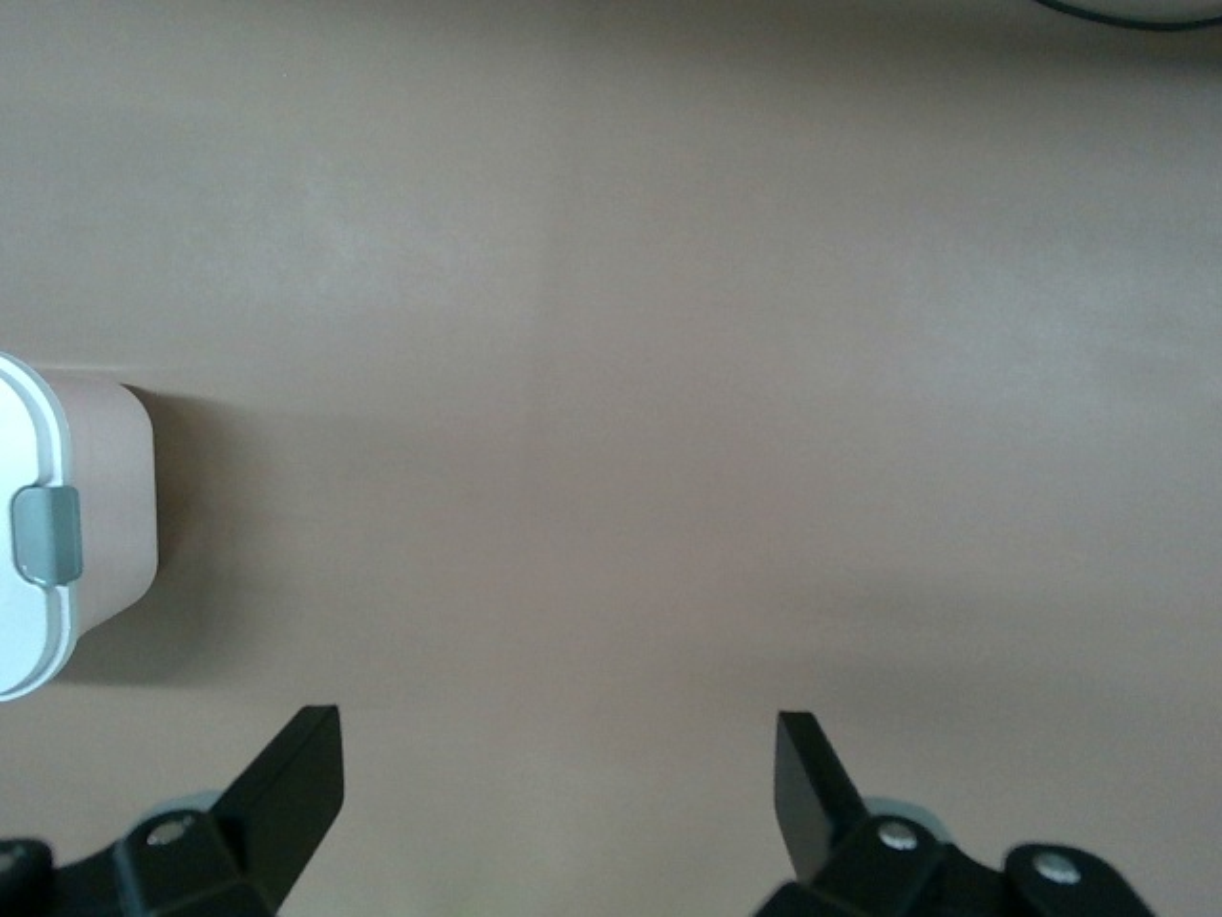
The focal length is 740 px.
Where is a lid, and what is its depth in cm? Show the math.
Pixel: (41, 507)
Edges: (41, 377), (41, 684)
Span in the image = 684 - 377 = 307 px
Real span: about 20.7 cm
Distance = focal length * real span / span in the image = 740 * 20.7 / 307 = 49.9 cm
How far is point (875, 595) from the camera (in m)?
0.625
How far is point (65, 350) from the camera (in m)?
0.611
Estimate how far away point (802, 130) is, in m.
0.584
